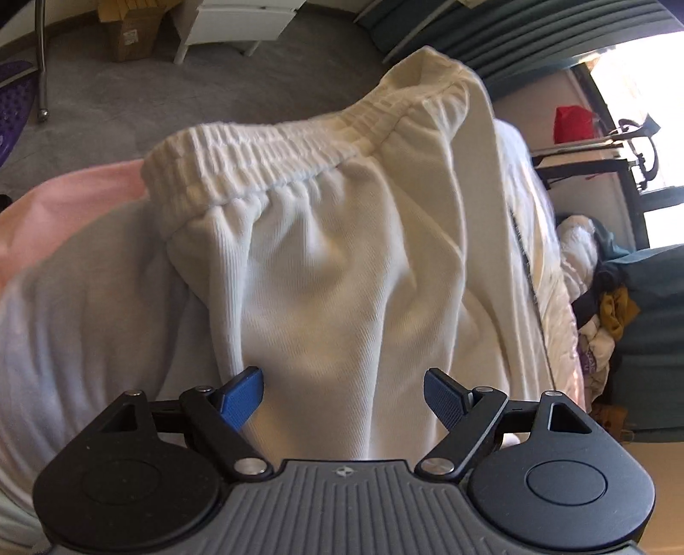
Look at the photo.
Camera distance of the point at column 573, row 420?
7.2 centimeters
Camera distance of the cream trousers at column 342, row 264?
17.4 centimeters
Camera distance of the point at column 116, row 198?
16.2 centimeters
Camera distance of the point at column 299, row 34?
114.9 centimeters
